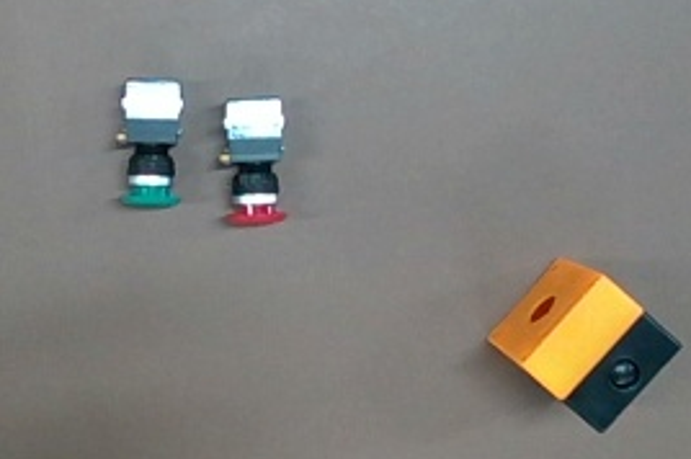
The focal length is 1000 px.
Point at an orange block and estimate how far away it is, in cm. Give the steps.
Pixel: (558, 333)
Edges: (525, 370), (608, 278)
Size in pixels = √((608 − 525)² + (370 − 278)²) = 124 px
True size ≈ 7.1 cm
Distance from the camera = focal length × true size / size in pixels = 1000 × 7.1 / 124 = 57.3 cm
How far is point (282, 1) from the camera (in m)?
0.632
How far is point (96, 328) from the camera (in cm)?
65.2
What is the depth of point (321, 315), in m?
0.652
